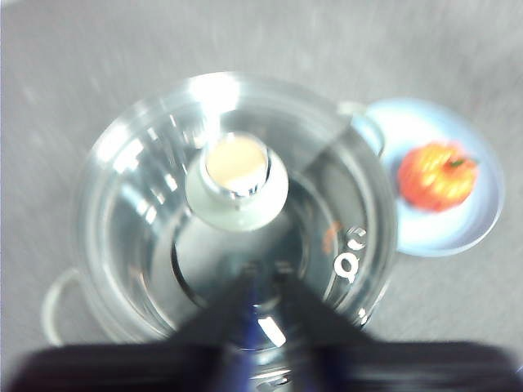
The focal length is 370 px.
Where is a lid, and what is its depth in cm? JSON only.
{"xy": [231, 171], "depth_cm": 22.8}
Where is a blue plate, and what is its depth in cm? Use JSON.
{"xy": [411, 122], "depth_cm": 48.8}
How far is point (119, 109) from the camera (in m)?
0.482
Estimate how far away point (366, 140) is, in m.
0.309
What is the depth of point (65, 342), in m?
0.355
